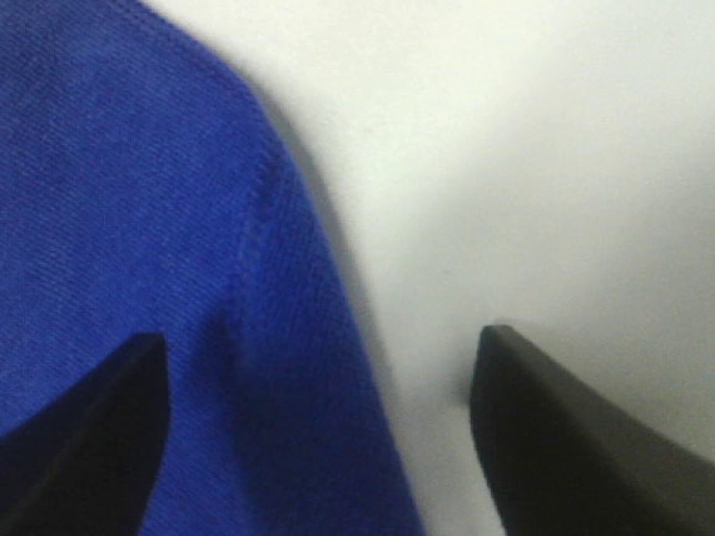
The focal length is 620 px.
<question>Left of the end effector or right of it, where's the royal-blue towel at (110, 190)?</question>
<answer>Left</answer>
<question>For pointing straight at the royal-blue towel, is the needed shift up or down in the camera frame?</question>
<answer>Up</answer>
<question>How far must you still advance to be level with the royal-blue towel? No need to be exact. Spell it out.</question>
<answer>Three centimetres</answer>
